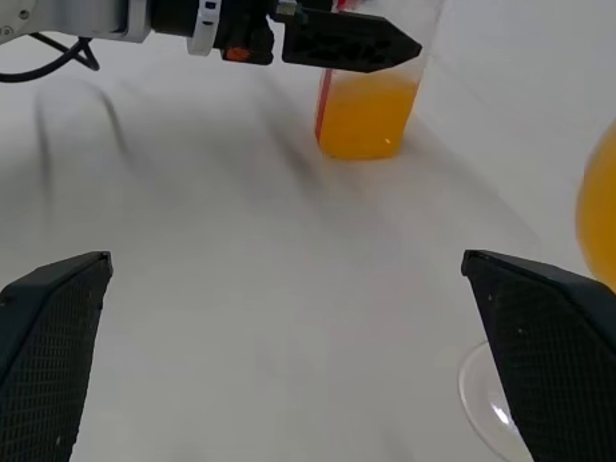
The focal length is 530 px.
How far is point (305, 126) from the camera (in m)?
0.383
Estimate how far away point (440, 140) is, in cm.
37.6
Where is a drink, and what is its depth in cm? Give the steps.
Pixel: (365, 110)
Opposite edges: (320, 107), (405, 122)
Size in pixels = sqrt((405 - 320)^2 + (122 - 107)^2) = 86 px
True size ≈ 5.6 cm
Distance from the camera = focal length * true size / size in pixels = 530 * 5.6 / 86 = 34.5 cm
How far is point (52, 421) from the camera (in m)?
0.074
